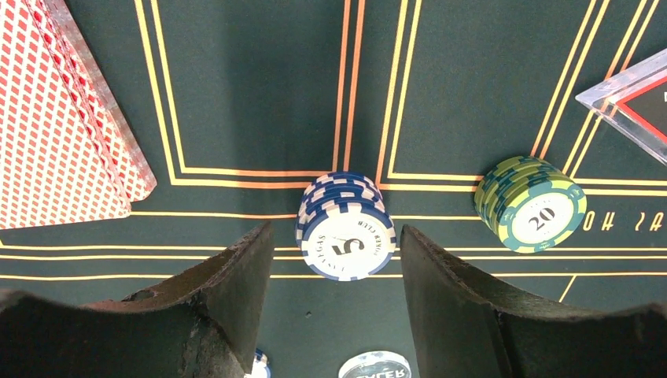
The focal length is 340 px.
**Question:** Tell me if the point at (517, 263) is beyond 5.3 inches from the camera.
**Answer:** Yep.

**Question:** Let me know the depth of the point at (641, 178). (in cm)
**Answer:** 16.9 centimetres, roughly.

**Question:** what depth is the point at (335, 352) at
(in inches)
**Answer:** Roughly 8.7 inches.

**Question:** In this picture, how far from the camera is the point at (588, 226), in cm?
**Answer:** The camera is 18.3 centimetres from the point at (588, 226).

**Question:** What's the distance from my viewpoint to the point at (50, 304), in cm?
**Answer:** Maybe 3.4 centimetres.

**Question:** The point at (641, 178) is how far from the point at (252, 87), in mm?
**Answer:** Somewhere around 192 millimetres.

